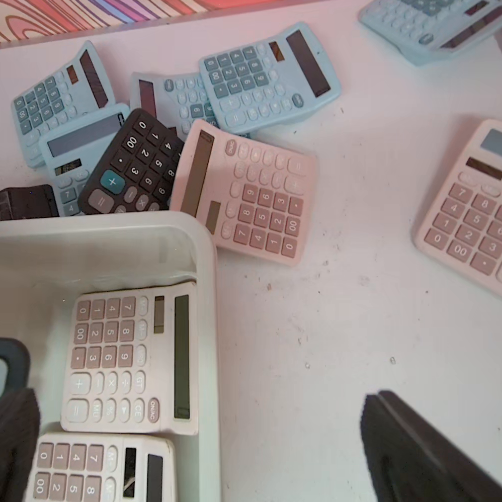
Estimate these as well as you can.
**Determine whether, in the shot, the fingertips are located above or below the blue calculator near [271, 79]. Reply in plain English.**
The fingertips appear below the blue calculator near [271, 79] in the shot.

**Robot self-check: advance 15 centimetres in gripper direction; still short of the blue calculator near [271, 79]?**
yes

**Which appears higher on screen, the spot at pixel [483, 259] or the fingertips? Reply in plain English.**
The spot at pixel [483, 259] is higher in the 2D image.

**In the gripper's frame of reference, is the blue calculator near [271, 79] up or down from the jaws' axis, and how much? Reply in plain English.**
The TCP, moving up or down in the tool frame to center on the blue calculator near [271, 79], needs to go 1.8 inches up.

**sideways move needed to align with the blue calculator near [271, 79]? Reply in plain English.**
The left/right gap between the gripper fingers and the blue calculator near [271, 79] measures 3.0 inches right.

